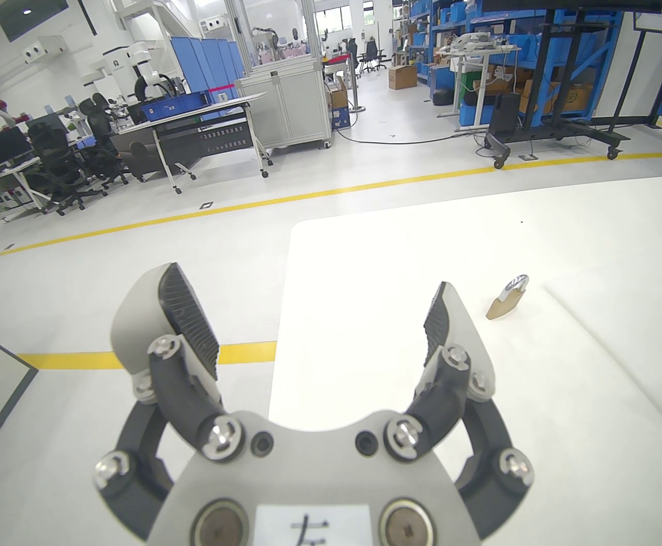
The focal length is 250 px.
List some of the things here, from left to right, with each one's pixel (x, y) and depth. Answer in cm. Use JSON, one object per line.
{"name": "blue plastic bin", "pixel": [165, 108], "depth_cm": 221.6}
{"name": "blue plastic bin", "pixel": [340, 117], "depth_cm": 344.1}
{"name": "white folding table", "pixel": [359, 290], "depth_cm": 36.8}
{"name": "cardboard box", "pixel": [401, 77], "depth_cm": 473.4}
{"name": "blue plastic bin", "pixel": [445, 13], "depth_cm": 330.6}
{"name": "blue plastic bin", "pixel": [467, 113], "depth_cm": 267.0}
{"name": "brass padlock", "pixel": [511, 295], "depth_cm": 28.4}
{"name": "black rolling stand", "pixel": [557, 127], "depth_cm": 198.8}

